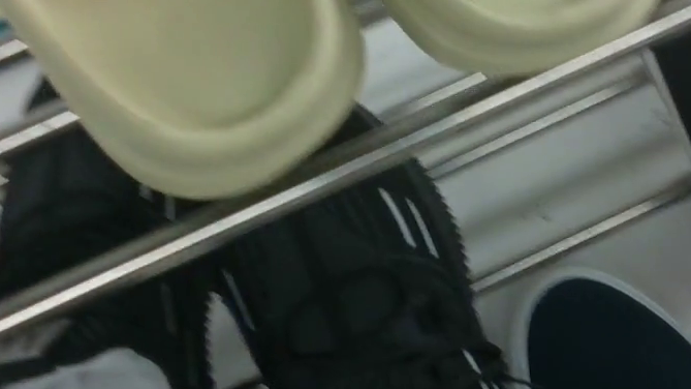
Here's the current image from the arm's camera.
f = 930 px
Q1. Pick the farther one: point (362,311) or point (606,148).
A1. Probably point (606,148).

Q2. What's the distance from my viewpoint to point (528,188)? Report lengths in centimetres.
A2. About 46.6 centimeters from the camera.

Q3. Depth estimate for point (118,37), please. Report lengths in centimetres.
A3. 27.9 centimeters or so.

Q4. For the log: distance between point (606,148) and point (362,311)? Report lengths in centimetres.
A4. Roughly 19.7 centimeters.

Q5. Please determine whether point (252,367) is closer to the camera than point (77,368). Yes or no?
A5. No

